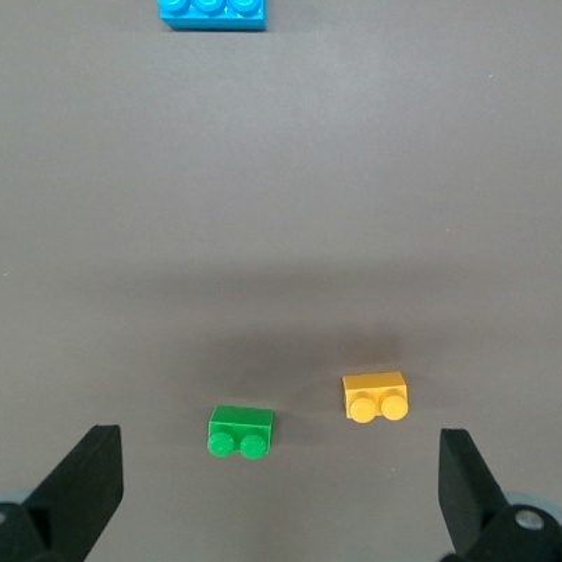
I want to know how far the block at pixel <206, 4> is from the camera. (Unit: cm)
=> 47.3
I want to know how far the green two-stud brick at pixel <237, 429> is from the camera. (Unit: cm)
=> 54.0
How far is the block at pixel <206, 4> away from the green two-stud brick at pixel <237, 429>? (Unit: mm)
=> 403
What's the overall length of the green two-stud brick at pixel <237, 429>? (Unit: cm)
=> 6.3
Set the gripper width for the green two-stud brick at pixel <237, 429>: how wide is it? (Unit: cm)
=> 4.4
